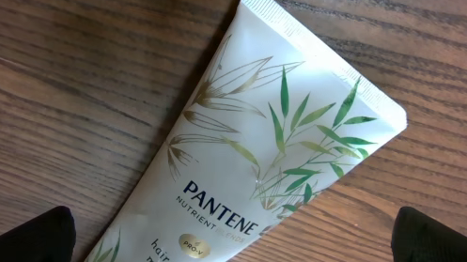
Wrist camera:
* **TCP move to the white Pantene tube (L/R, U/D, F/B) (cm):** 2 right; 2 up; 3 forward
